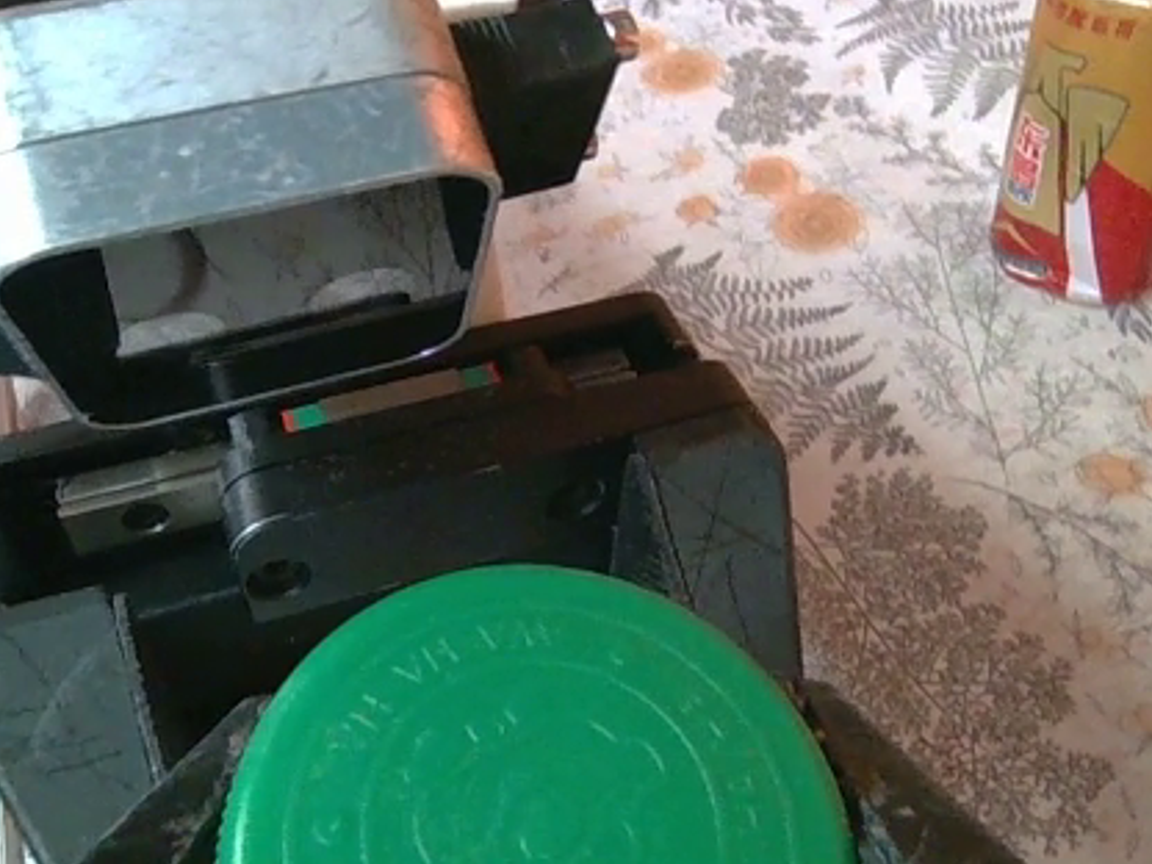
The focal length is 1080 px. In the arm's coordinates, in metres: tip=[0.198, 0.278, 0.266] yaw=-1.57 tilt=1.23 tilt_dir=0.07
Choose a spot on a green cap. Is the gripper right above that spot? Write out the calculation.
Green cap: at (533, 807)
Where the gripper would land: (530, 742)
Error right in the picture ≈ 0.005 m
Error up in the picture ≈ -0.017 m
Picture right, in the arm's axes = (cos(yaw), sin(yaw)) = (cos(-1.57), sin(-1.57)) = (0.001, -1.000)
Picture up, in the arm's axes = (-sin(yaw), cos(yaw)) = (1.000, 0.001)
Move = error right × picture right + error up × picture up = 0.005 × (0.001, -1.000) + (-0.017) × (1.000, 0.001) = (-0.017, -0.005) m
Target = tip + move = (0.198, 0.278) + (-0.017, -0.005) = (0.181, 0.273) m
Length of the move = √((-0.017)² + (-0.005)²) = 0.018 m
Lined up (within 0.02 m)? 0.018 < 0.02, so yes
